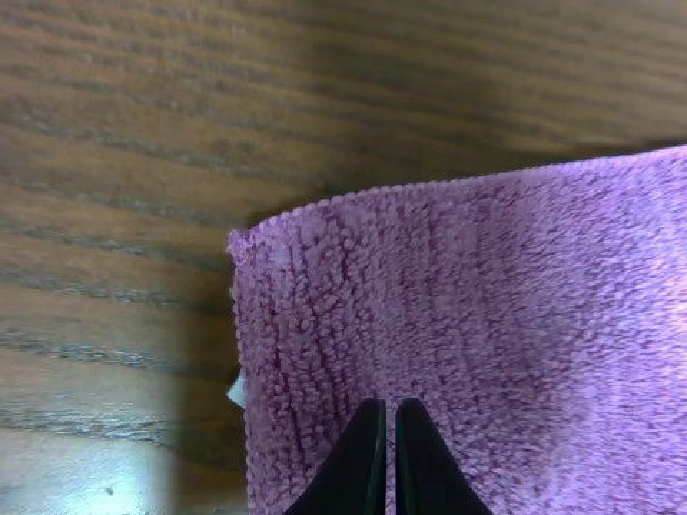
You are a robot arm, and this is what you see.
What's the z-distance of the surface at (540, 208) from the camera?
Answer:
The surface at (540, 208) sits about 11.8 centimetres away.
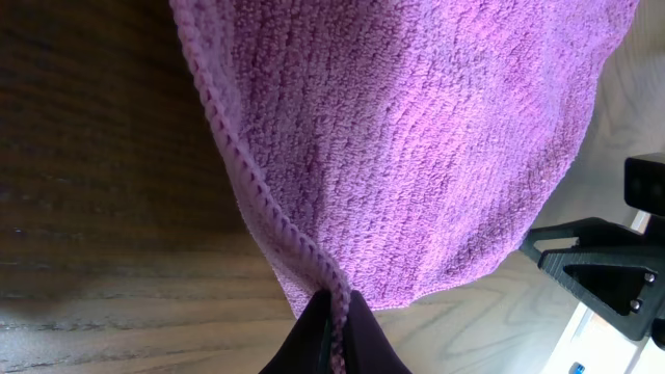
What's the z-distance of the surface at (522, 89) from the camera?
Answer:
The surface at (522, 89) sits about 19.4 centimetres away.
